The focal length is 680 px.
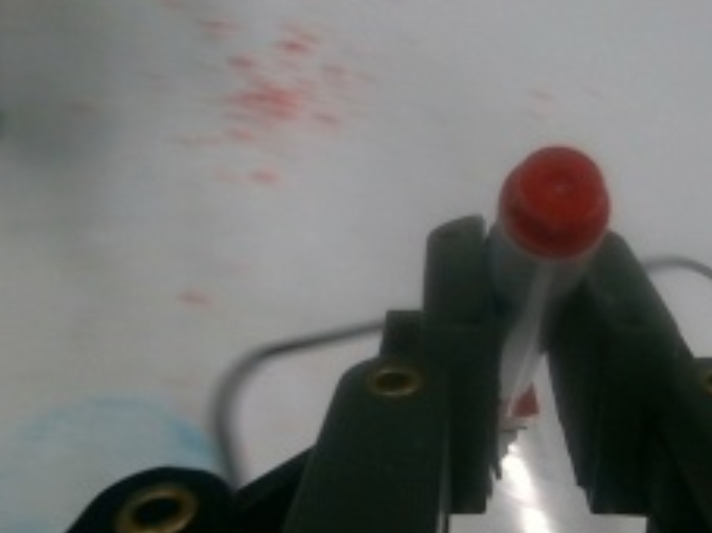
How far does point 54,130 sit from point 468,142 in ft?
0.410

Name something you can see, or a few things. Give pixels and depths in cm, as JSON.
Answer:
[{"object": "red-capped marker pen", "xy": [553, 202], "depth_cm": 7.6}]

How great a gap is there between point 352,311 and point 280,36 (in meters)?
0.113

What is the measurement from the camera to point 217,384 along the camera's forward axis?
0.172 metres

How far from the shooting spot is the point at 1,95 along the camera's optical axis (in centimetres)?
21.5

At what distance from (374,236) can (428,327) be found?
0.404ft

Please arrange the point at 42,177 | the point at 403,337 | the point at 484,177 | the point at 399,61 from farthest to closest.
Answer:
1. the point at 399,61
2. the point at 484,177
3. the point at 42,177
4. the point at 403,337

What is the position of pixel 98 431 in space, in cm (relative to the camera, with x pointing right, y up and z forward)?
(-5.6, -3.7, 16.3)

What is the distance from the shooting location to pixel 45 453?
0.159 metres

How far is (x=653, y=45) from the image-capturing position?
0.277 m

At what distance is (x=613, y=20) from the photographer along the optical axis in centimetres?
28.3

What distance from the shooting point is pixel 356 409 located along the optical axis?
0.070 metres

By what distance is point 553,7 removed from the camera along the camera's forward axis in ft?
0.921

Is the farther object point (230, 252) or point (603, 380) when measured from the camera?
point (230, 252)

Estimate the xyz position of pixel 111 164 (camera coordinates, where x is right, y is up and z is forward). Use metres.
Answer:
(-0.068, 0.029, 0.205)

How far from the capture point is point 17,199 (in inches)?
7.69

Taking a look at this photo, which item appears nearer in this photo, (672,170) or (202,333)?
(202,333)

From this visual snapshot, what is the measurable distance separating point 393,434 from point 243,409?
0.106m
